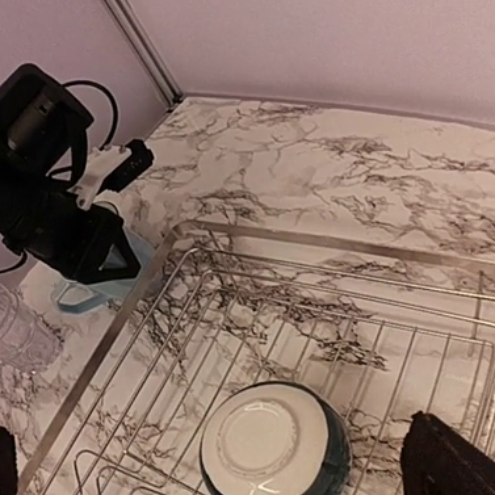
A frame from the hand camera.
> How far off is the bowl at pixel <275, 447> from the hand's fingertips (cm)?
The gap from the gripper tips to the bowl is around 20.2 cm.
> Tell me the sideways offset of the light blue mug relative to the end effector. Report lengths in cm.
The TCP must translate sideways to align with the light blue mug, by 6.3 cm to the left.
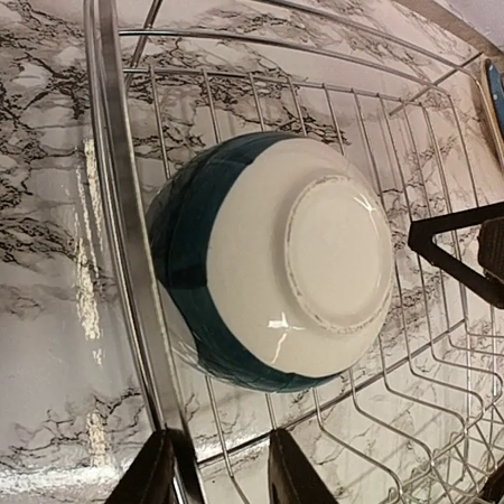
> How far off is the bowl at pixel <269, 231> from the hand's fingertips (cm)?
The gap from the gripper tips to the bowl at pixel <269, 231> is around 6.5 cm.
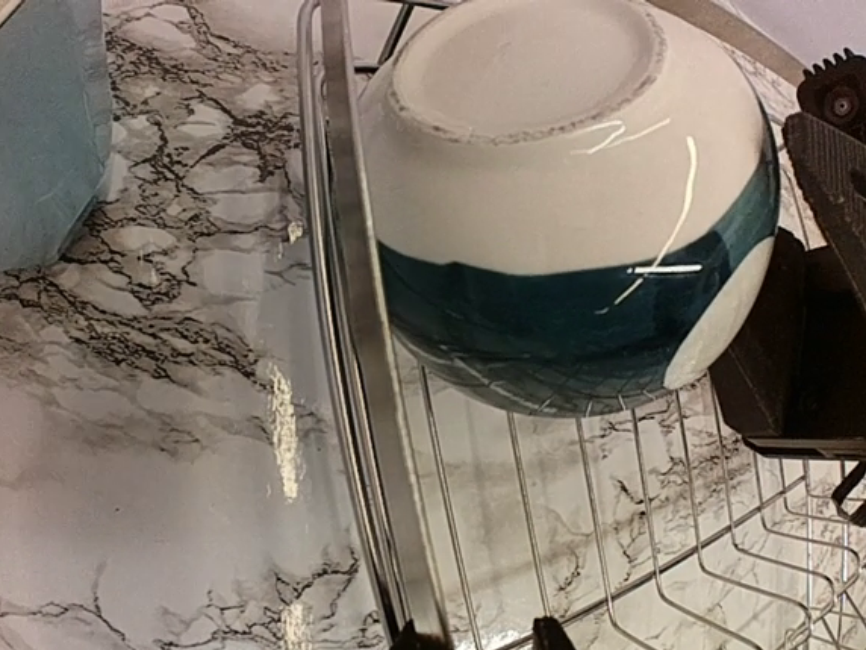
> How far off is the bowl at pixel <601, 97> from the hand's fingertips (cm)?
The gap from the gripper tips to the bowl at pixel <601, 97> is around 10.5 cm.
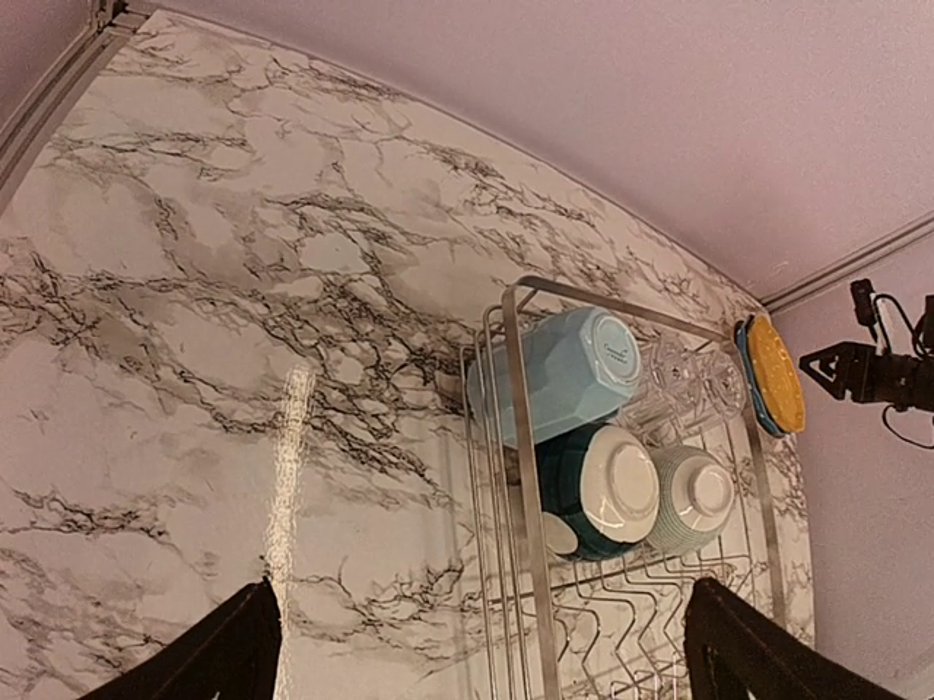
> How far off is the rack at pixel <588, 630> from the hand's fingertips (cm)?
The gap from the gripper tips to the rack is around 35.3 cm.
